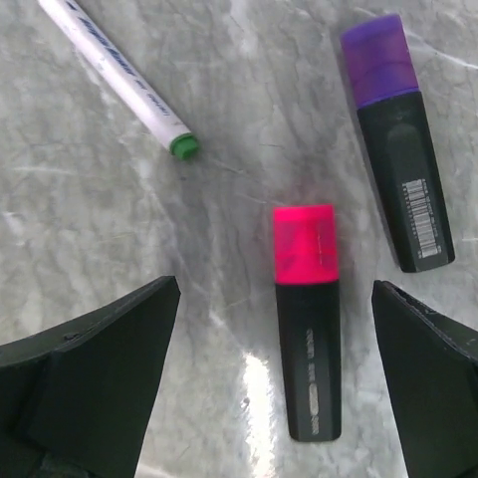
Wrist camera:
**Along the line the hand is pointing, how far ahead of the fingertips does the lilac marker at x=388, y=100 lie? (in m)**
0.063

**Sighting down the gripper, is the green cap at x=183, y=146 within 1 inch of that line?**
No

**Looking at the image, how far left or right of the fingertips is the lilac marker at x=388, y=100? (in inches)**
1.8 right

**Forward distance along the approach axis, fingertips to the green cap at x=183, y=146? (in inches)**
2.2

